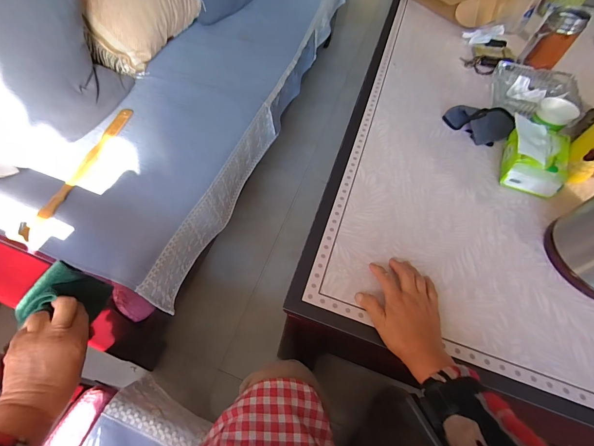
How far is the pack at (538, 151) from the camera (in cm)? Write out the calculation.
Edges: (544, 124), (523, 192)
Real size ≈ 15.0 cm
Size in pixels = √((544 − 523)² + (192 − 124)²) = 71 px
Focal length ≈ 310 px
Distance = focal length × real size / size in pixels = 310 × 15.0 / 71 = 65.5 cm
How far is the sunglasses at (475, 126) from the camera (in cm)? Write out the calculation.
Edges: (442, 119), (514, 124)
Real size ≈ 17.2 cm
Size in pixels = √((514 − 442)² + (124 − 119)²) = 72 px
Distance = focal length × real size / size in pixels = 310 × 17.2 / 72 = 74.1 cm
